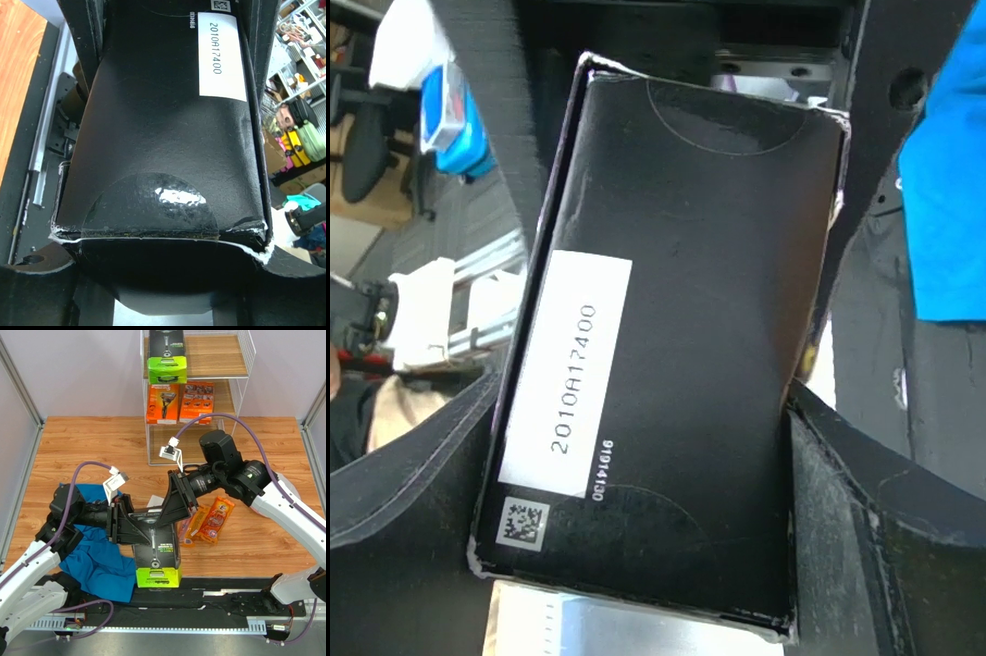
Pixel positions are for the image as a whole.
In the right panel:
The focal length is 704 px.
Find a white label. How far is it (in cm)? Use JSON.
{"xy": [559, 375], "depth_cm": 11.6}
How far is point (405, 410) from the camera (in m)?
1.06
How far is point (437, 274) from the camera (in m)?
1.05
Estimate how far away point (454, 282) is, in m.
1.04
